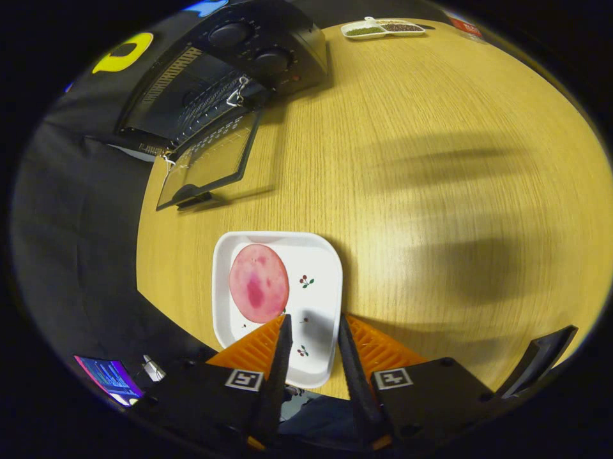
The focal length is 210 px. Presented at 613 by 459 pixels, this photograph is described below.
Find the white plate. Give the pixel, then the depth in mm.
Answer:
[322, 255], 162 mm

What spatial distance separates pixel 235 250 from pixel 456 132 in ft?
0.793

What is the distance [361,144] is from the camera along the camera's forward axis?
0.525 feet

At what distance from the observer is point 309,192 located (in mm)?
182

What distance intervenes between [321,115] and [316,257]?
162mm

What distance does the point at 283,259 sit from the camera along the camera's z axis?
182mm

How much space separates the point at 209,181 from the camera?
0.198m

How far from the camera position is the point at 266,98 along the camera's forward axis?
19.1cm

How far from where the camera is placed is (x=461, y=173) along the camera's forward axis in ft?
0.369

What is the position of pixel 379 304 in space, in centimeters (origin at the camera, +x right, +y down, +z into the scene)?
(5.3, 6.3, 13.8)

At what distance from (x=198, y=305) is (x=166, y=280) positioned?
0.151 m

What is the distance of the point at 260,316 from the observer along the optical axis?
0.181 m

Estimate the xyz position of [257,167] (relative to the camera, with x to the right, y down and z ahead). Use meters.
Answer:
(-0.056, -0.080, 0.223)

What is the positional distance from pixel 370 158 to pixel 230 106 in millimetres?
183

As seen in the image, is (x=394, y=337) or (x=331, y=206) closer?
(x=394, y=337)

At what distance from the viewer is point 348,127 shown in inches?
6.63

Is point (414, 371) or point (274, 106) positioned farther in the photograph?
point (274, 106)
